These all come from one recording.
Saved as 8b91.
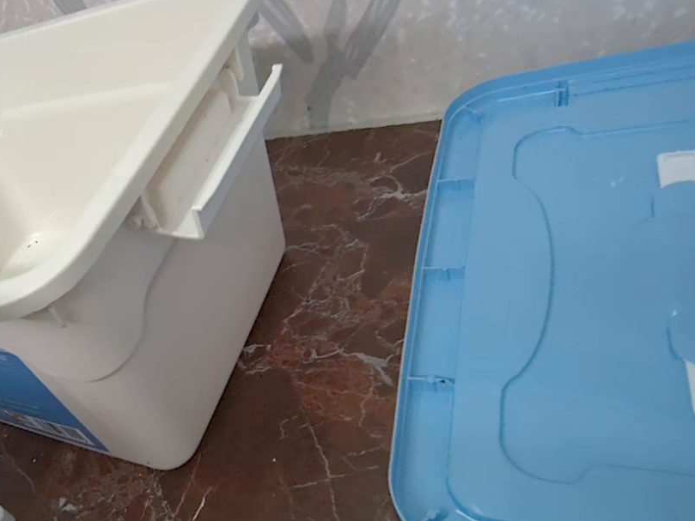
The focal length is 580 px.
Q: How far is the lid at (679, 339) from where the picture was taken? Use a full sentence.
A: In this image, the depth of the lid at (679, 339) is roughly 13.1 inches.
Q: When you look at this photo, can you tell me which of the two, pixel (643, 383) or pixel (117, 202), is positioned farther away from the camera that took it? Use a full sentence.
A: In terms of distance to the camera, between pixel (643, 383) and pixel (117, 202) the larger belongs to pixel (643, 383).
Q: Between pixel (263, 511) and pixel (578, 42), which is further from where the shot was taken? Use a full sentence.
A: When pixel (578, 42) and pixel (263, 511) are compared by camera distance, the farther is pixel (578, 42).
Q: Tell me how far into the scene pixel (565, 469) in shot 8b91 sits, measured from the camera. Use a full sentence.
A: Pixel (565, 469) in shot 8b91 is at a depth of 11.6 inches.
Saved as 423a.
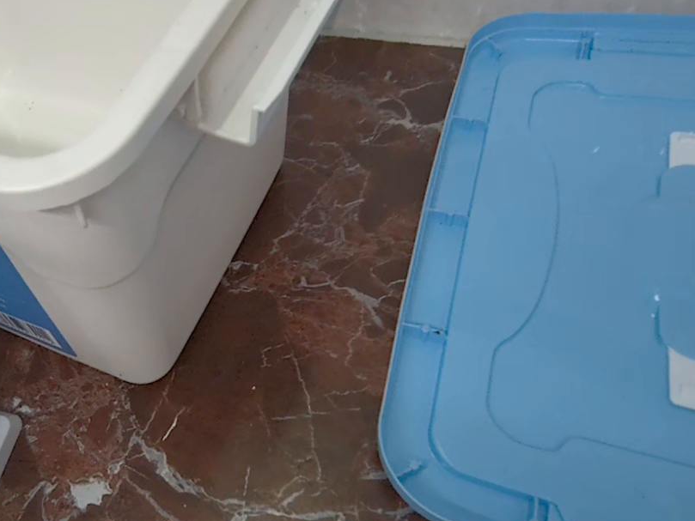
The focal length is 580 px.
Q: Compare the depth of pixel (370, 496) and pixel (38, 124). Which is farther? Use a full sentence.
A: Of pixel (370, 496) and pixel (38, 124), the more remote from the camera is pixel (38, 124).
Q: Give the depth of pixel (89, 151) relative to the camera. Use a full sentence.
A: Pixel (89, 151) has a depth from the camera of 6.2 inches.
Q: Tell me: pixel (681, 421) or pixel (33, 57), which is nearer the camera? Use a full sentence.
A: Between pixel (681, 421) and pixel (33, 57), the lens is nearest to pixel (681, 421).
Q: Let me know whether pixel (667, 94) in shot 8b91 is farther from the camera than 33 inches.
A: no
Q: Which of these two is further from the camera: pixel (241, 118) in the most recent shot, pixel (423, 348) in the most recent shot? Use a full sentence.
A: Comparing how far pixel (241, 118) in the most recent shot and pixel (423, 348) in the most recent shot are from the camera, the farther is pixel (423, 348) in the most recent shot.
